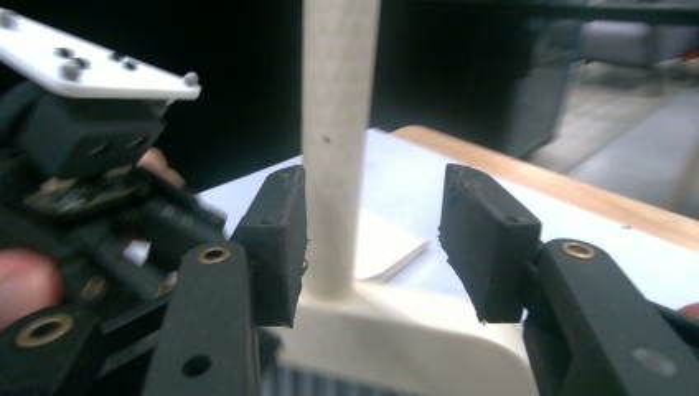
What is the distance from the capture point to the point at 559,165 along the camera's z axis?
1830mm

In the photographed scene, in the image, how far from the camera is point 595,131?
2.181m

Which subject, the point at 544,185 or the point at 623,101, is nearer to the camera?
the point at 544,185

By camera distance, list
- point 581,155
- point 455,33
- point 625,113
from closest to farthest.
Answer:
point 455,33 → point 581,155 → point 625,113

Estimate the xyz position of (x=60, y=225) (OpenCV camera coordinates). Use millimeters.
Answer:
(-111, 11, 136)

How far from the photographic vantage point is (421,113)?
141.3 cm

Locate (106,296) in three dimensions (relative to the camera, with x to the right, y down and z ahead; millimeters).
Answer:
(-85, 35, 125)

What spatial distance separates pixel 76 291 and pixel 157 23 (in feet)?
2.260

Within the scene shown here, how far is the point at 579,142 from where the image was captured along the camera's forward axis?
205.6 centimetres

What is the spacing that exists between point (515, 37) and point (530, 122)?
17.70 inches

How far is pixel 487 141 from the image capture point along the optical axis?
1572mm

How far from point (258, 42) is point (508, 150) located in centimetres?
122.2

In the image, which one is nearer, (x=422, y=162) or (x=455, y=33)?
(x=422, y=162)

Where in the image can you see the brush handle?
[333, 124]

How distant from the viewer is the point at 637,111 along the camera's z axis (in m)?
2.436

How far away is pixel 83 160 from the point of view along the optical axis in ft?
0.468

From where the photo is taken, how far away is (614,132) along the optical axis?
2.157m

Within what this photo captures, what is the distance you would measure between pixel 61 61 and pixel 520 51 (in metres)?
1.556
